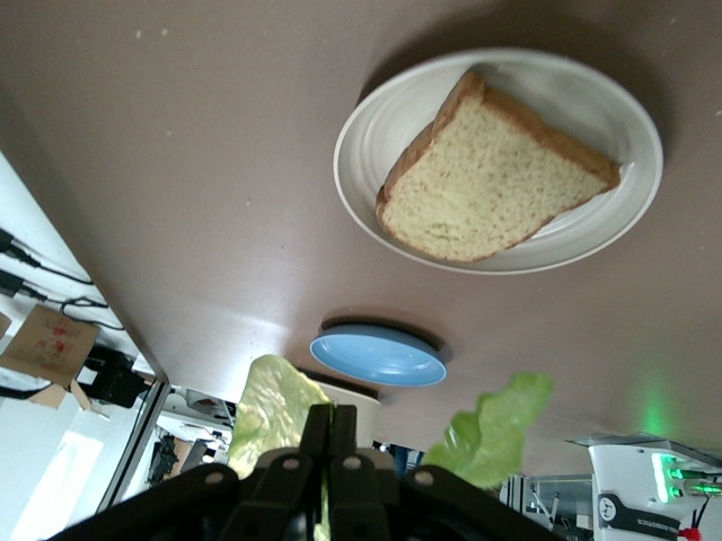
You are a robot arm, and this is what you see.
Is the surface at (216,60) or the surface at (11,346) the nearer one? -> the surface at (216,60)
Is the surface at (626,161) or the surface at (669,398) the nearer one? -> the surface at (626,161)
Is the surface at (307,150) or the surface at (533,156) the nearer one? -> the surface at (533,156)
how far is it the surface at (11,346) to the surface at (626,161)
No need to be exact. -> roughly 103 cm
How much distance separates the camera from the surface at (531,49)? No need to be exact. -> roughly 22 cm
